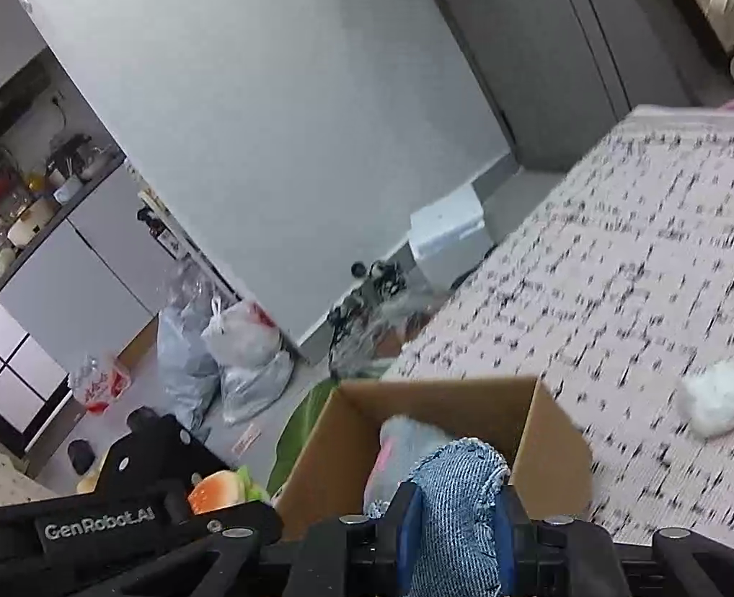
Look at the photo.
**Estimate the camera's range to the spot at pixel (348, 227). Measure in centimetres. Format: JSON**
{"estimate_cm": 145.4}

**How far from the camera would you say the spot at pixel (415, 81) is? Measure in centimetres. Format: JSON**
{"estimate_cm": 144.1}

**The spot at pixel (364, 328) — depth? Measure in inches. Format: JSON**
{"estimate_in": 49.2}

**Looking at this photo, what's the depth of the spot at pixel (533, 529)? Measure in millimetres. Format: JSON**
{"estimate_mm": 93}

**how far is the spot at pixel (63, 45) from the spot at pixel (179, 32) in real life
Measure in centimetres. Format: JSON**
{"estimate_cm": 30.5}

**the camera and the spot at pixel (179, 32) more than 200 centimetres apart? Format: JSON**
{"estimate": false}

